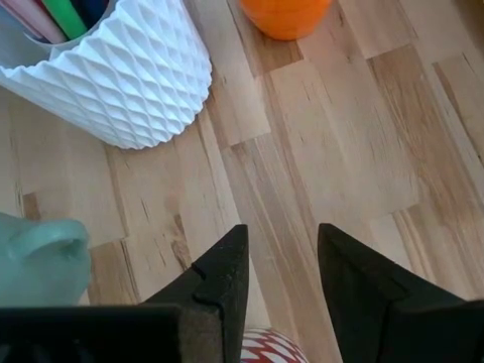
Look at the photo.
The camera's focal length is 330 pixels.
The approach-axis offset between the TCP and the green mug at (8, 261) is 5.4 centimeters.
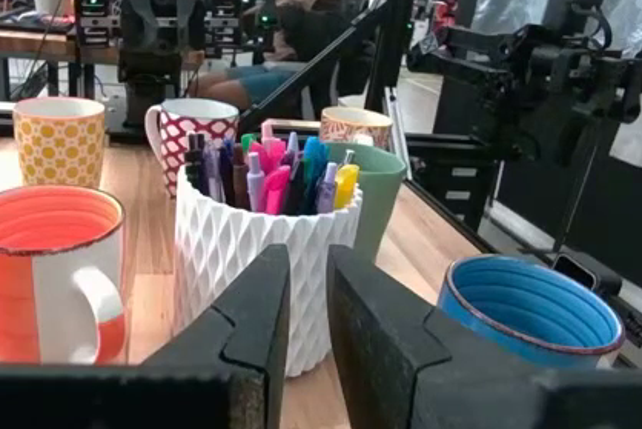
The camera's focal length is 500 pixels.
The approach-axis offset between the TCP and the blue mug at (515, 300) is 16.5 centimeters.
